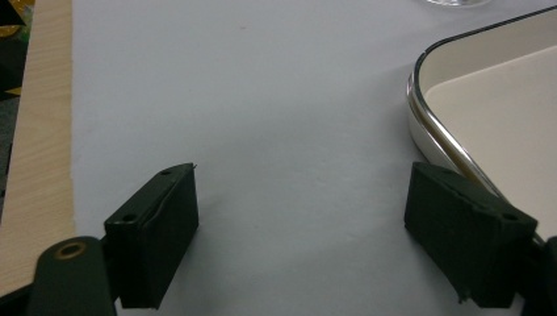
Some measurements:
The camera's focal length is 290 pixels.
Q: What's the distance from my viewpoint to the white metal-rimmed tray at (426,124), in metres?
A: ~0.11m
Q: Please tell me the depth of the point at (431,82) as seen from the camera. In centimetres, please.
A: ~13cm
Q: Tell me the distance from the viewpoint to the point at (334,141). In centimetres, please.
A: ~13cm
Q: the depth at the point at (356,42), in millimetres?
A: ~161mm
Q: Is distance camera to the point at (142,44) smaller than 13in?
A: yes
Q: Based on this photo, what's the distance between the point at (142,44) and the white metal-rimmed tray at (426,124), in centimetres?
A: ~16cm
